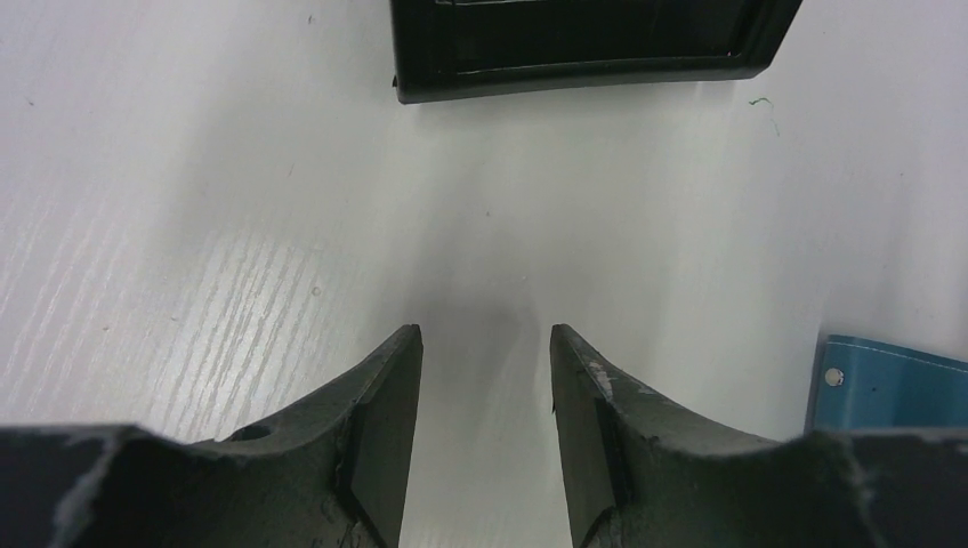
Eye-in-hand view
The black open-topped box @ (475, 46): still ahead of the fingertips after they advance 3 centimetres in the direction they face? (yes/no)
yes

